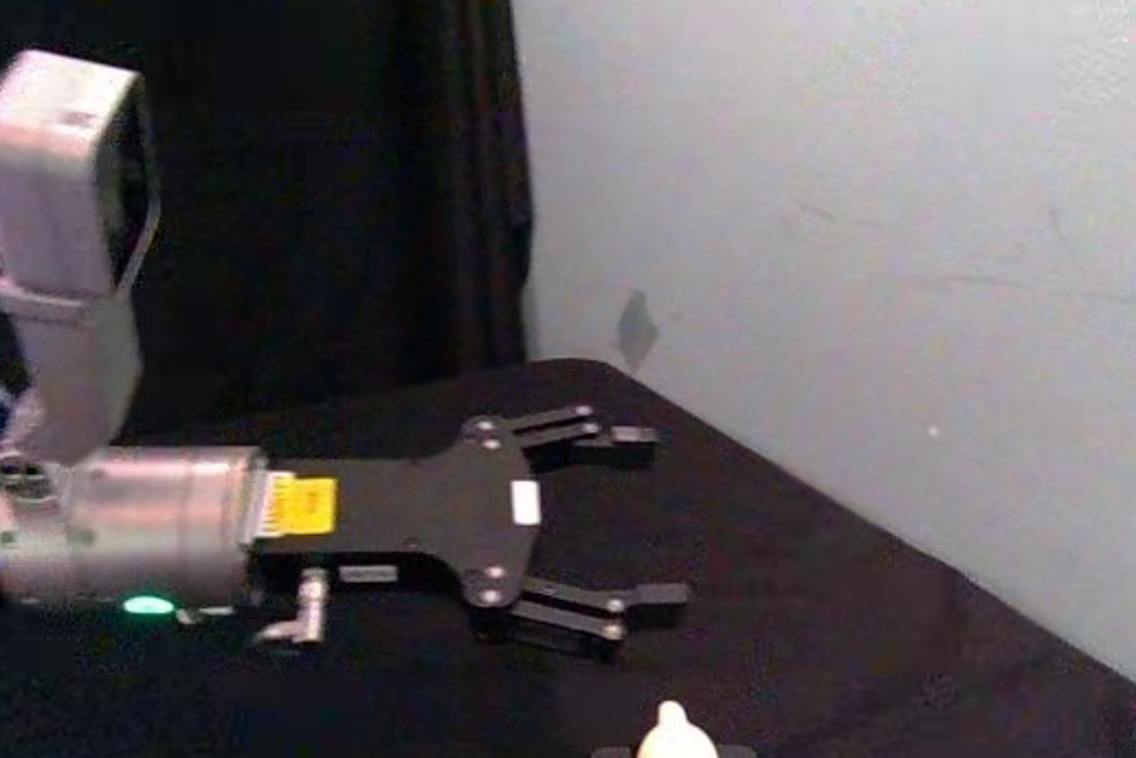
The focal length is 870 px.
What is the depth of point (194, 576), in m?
0.281
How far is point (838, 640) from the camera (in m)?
0.457
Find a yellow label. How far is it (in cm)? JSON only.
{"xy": [302, 504], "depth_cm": 29.8}
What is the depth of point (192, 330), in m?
0.823
